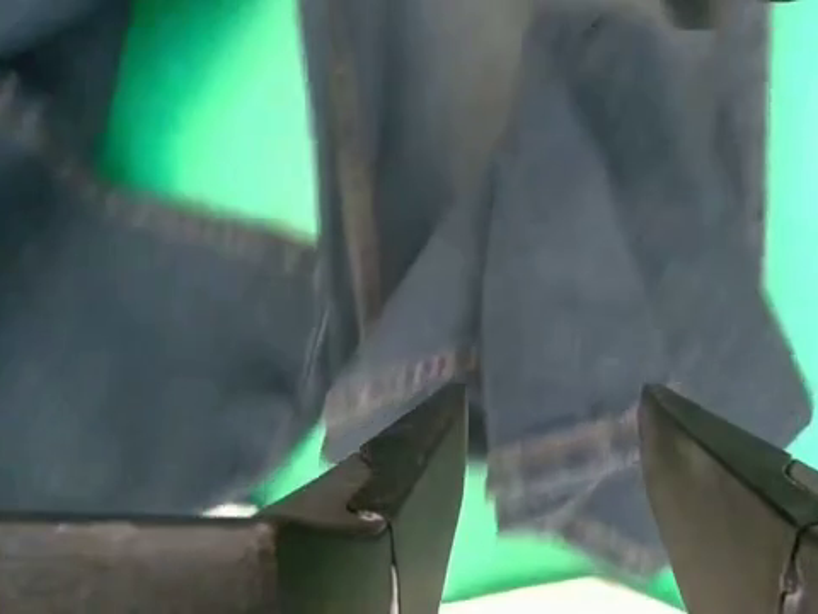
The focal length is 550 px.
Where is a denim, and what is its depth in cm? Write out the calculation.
Position in the image: (541, 137)
Edges: (349, 293), (761, 273)
Size in the image = sqrt((761 - 349)^2 + (293 - 273)^2) = 412 px
Actual size: about 19.8 cm
Distance from the camera = focal length * actual size / size in the image = 550 * 19.8 / 412 = 26.4 cm
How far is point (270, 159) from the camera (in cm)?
28.2
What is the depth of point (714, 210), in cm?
26.8
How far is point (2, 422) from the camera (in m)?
0.28
